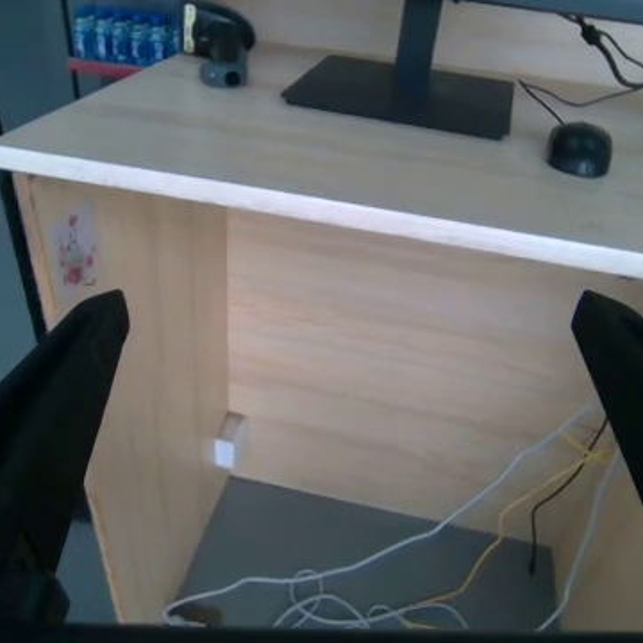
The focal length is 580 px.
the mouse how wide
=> 2.1 in
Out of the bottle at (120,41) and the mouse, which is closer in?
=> the mouse
